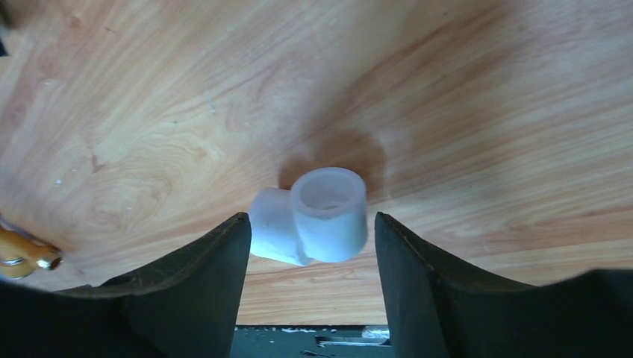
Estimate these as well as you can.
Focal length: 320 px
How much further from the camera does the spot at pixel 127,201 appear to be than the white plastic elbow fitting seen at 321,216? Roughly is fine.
123mm, approximately.
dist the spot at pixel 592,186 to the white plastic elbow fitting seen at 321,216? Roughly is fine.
I get 104mm.
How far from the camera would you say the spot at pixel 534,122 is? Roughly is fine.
114mm.
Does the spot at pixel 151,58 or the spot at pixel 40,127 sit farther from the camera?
That's the spot at pixel 40,127.
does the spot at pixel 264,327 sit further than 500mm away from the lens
Nope
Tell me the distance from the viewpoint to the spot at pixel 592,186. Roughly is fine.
Roughly 120mm.
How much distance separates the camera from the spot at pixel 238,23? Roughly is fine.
About 132mm.
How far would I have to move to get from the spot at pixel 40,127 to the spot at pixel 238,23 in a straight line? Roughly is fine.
Around 204mm.
